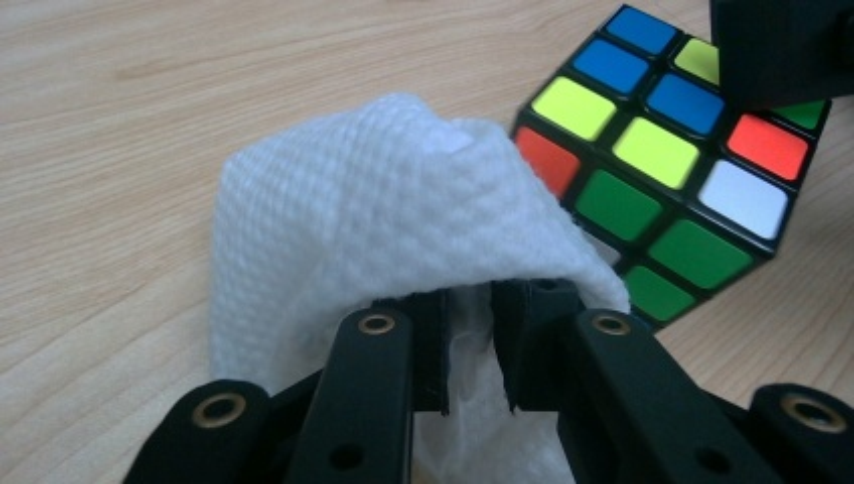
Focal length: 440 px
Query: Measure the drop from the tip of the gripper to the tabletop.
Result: 1.9 cm
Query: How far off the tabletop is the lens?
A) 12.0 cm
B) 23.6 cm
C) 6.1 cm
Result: A
